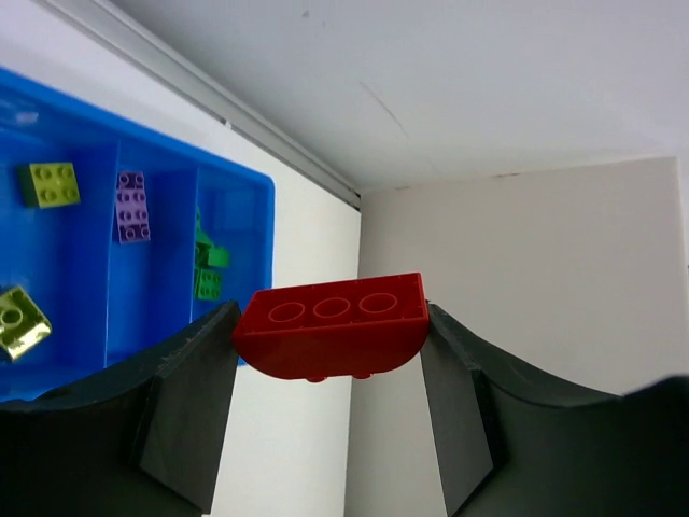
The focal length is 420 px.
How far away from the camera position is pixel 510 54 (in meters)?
0.472

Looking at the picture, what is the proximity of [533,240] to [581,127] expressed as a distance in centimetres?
21.9

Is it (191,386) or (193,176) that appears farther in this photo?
(193,176)

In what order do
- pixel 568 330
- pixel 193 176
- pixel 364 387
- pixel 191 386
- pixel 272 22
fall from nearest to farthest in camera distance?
pixel 191 386 < pixel 193 176 < pixel 272 22 < pixel 568 330 < pixel 364 387

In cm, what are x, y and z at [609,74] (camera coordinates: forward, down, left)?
(50.0, -22.0, -31.3)

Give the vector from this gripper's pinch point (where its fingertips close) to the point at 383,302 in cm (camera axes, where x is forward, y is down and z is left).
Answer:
(-0.4, -0.4, -1.9)

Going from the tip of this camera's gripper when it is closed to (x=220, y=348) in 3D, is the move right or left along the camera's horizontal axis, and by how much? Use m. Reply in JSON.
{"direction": "left", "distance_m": 0.031}

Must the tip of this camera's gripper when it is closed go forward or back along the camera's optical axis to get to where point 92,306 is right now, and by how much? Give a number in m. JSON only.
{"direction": "forward", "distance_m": 0.172}

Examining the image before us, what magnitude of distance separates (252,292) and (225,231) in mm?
81

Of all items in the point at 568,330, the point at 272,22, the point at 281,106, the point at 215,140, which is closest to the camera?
the point at 272,22

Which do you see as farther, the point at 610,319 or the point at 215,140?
the point at 610,319

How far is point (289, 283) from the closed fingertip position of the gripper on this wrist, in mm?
495

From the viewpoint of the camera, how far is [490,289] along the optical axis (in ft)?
2.594

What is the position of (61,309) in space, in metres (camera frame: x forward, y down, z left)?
(0.332, 0.040, 0.228)

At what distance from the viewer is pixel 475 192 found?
0.835 meters

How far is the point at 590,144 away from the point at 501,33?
13.22 inches

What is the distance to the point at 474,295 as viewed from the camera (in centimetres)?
80.2

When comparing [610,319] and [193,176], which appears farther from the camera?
[610,319]

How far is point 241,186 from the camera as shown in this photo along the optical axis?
464mm

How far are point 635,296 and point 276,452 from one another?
620mm

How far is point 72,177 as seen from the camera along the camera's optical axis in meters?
0.330

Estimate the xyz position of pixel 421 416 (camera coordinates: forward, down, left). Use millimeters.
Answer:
(804, 301, -139)

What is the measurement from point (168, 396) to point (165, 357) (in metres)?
0.011

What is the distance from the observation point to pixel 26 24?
32.6 cm

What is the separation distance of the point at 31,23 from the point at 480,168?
0.681m

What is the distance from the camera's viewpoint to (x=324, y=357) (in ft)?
0.452

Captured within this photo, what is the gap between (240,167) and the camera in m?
0.418
